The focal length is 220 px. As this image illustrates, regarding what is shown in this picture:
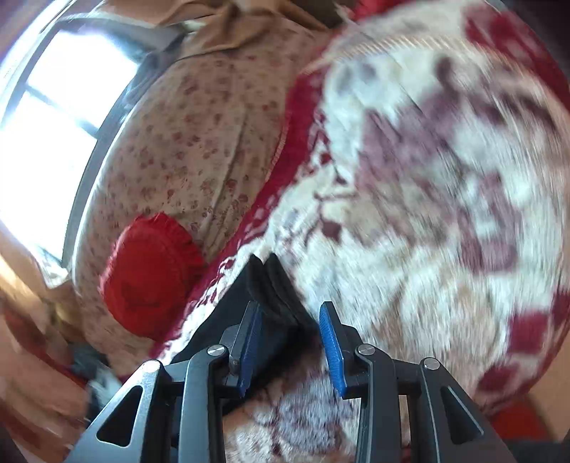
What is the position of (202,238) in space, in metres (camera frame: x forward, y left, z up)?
(0.543, 0.221, 0.032)

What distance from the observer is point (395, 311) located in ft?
0.354

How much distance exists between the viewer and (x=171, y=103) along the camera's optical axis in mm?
471

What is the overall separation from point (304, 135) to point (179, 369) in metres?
0.321

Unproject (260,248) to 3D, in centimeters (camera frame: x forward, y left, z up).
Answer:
(26.2, 3.1, 0.3)

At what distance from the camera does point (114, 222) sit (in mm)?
567

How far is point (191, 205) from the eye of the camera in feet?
1.760

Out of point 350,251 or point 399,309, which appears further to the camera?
point 350,251

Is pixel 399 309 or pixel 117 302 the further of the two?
pixel 117 302

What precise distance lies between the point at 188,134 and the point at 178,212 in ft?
0.748

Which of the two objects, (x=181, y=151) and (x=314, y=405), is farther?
(x=181, y=151)

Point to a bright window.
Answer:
[53, 114]

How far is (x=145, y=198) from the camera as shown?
21.84 inches

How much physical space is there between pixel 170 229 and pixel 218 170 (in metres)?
0.192

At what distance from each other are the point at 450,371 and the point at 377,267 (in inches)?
2.99

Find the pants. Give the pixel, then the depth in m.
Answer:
[271, 285], 0.190 m

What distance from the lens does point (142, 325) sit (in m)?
0.520

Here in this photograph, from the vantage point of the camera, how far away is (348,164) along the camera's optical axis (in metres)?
0.199

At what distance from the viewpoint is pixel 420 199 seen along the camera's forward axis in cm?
12.1
